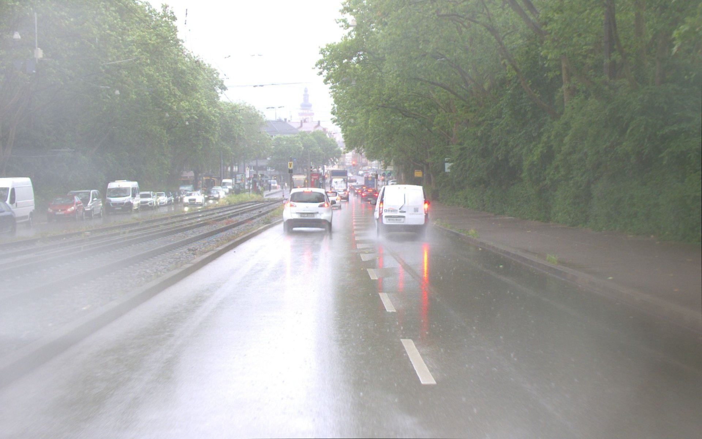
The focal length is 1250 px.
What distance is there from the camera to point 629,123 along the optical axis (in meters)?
34.5

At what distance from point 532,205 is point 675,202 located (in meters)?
28.5

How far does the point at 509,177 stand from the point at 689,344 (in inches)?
2139

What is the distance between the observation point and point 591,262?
23149mm

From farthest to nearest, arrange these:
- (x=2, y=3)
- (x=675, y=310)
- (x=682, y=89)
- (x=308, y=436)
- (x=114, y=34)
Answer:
1. (x=114, y=34)
2. (x=2, y=3)
3. (x=682, y=89)
4. (x=675, y=310)
5. (x=308, y=436)

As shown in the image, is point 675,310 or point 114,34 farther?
point 114,34

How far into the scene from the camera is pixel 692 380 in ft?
33.7

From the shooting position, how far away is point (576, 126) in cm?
4490

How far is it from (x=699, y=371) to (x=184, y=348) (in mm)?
4754

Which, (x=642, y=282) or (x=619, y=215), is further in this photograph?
(x=619, y=215)

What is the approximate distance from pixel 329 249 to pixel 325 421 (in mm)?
37213

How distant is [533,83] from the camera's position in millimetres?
58086

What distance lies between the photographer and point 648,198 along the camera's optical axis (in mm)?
35080

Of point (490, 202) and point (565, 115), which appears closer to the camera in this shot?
point (565, 115)

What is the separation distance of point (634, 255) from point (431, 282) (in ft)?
53.5

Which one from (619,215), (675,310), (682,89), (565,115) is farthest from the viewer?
(565,115)

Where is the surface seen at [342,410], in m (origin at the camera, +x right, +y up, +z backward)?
(-0.04, -1.33, -8.55)

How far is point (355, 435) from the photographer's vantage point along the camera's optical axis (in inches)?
308

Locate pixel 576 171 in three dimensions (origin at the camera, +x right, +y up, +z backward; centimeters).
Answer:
(835, 159, -4594)

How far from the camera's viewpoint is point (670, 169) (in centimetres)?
3362

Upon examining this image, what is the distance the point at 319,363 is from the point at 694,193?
68.4 feet

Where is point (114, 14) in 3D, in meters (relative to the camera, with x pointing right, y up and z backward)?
(-14.80, 12.58, -79.26)

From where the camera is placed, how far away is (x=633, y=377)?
34.2ft
